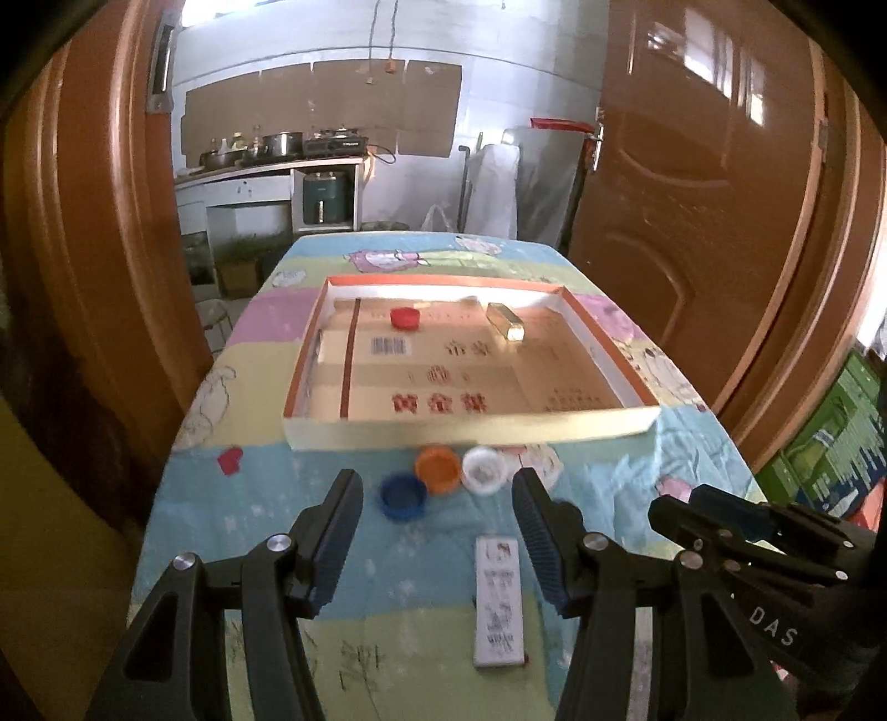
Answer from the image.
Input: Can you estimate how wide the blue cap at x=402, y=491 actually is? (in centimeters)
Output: 2.8
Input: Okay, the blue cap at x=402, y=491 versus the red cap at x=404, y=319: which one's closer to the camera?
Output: blue cap
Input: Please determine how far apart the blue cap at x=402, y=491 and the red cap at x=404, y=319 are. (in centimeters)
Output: 18.9
